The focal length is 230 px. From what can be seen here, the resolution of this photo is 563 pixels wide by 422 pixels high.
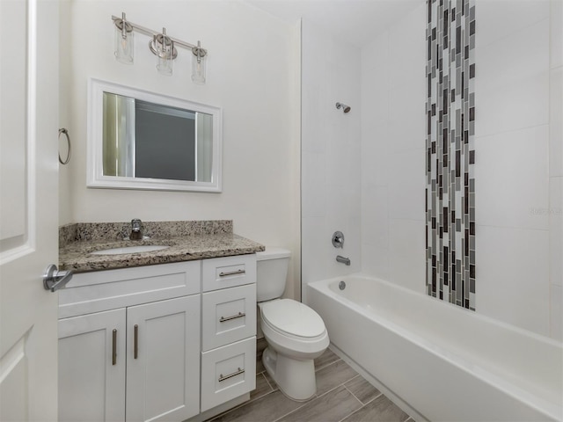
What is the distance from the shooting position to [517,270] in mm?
1383

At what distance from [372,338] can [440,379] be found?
40cm

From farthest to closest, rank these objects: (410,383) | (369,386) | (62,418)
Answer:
(369,386), (410,383), (62,418)

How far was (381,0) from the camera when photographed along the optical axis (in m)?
1.80

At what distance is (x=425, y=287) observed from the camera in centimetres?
184

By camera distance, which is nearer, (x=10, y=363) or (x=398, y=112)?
(x=10, y=363)

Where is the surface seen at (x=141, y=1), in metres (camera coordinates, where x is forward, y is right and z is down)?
(1.48, -0.89, -1.33)

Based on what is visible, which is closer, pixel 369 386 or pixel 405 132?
pixel 369 386

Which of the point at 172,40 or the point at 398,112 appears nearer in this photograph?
the point at 172,40

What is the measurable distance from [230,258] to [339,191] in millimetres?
1355

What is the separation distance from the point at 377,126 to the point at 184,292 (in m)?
2.10

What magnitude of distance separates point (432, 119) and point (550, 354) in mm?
1572

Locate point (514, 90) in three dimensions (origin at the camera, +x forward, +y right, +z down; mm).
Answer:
(1376, 1364, -709)

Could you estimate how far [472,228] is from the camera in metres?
1.56

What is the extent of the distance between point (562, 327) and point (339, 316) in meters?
1.16

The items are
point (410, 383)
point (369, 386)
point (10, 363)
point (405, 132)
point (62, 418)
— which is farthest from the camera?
point (405, 132)

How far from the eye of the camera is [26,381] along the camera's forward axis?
1.57 feet

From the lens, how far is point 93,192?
1.37 metres

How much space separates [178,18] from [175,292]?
5.82ft

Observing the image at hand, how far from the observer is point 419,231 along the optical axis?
1.88 metres

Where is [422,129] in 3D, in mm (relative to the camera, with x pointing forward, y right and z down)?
(1853, 1115, -642)

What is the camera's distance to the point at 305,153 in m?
2.00

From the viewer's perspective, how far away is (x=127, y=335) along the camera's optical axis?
0.99 m
